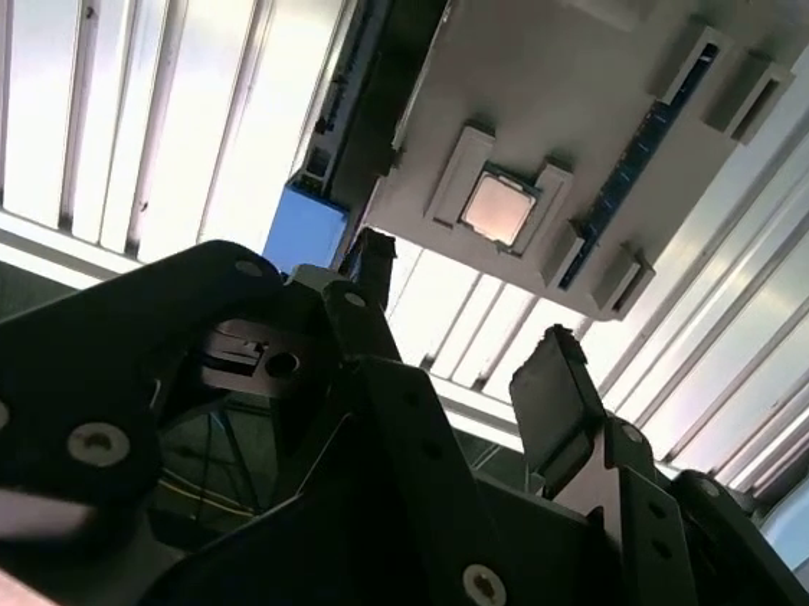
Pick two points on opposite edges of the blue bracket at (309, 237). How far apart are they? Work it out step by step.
Real size ≈ 2.1 cm
Opposite edges: (272, 223), (336, 248)
Size in pixels = sqrt((336 - 272)^2 + (248 - 223)^2) = 69 px
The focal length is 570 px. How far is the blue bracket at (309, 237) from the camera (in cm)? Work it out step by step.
Depth = focal length * real size / size in pixels = 570 * 2.1 / 69 = 17.3 cm
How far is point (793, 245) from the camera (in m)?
0.338
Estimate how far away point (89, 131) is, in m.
0.315
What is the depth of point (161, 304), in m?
0.085
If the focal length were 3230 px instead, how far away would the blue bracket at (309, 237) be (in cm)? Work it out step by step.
Depth = focal length * real size / size in pixels = 3230 * 2.1 / 69 = 98.3 cm
